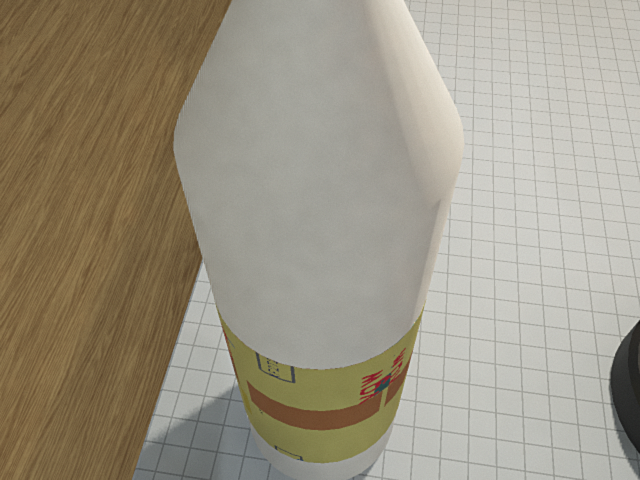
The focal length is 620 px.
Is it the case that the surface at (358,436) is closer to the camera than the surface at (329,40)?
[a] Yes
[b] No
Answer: b
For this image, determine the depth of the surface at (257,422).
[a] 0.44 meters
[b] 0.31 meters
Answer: b
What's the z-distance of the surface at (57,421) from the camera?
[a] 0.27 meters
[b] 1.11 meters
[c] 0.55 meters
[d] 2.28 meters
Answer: b
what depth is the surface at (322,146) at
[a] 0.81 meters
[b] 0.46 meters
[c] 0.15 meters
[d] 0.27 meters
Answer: c
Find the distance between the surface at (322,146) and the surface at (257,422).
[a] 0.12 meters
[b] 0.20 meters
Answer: b
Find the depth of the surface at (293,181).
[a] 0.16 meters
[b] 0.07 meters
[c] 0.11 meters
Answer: a
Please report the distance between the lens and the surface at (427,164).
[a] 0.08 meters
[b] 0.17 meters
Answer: b
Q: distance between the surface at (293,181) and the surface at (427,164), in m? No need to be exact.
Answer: 0.04 meters
